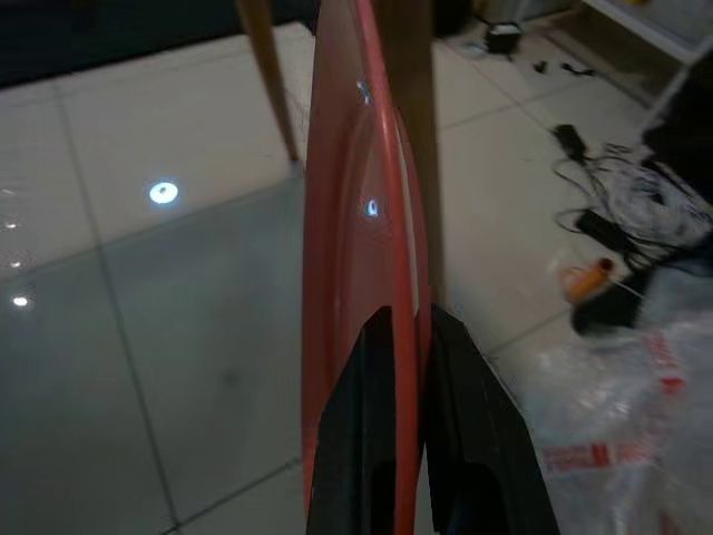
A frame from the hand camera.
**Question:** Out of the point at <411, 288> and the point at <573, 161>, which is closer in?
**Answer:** the point at <411, 288>

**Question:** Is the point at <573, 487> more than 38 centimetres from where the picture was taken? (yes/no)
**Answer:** yes

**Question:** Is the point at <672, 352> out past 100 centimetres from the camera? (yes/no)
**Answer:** no

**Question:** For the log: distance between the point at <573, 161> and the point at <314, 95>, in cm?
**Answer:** 104.4 centimetres

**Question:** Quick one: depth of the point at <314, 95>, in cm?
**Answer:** 19.4 centimetres

